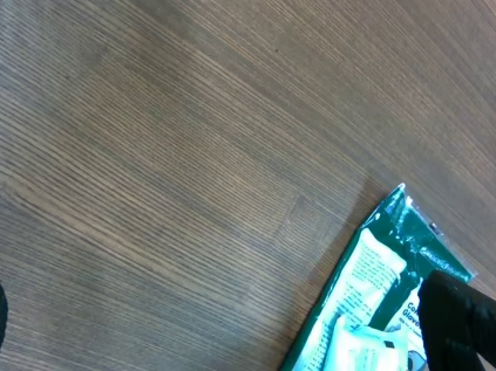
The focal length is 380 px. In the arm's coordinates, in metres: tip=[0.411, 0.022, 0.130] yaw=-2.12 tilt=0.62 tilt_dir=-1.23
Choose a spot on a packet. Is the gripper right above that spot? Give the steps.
Packet: at (396, 252)
Where the gripper would land: (121, 219)
Offset right in the picture ≈ 0.221 m
Offset up in the picture ≈ -0.038 m
Picture right, in the arm's axes = (cos(yaw), sin(yaw)) = (cos(-2.12), sin(-2.12)) = (-0.522, -0.853)
Picture up, in the arm's axes = (-sin(yaw), cos(yaw)) = (0.853, -0.522)
Move = offset right × picture right + offset up × picture up = 0.221 × (-0.522, -0.853) + (-0.038) × (0.853, -0.522) = (-0.148, -0.169) m
Goal = tip + move = (0.411, 0.022) + (-0.148, -0.169) = (0.263, -0.147) m
Length of the move = √((-0.148)² + (-0.169)²) = 0.225 m
Lined up (within 0.02 m)? 0.225 ≥ 0.02, so no
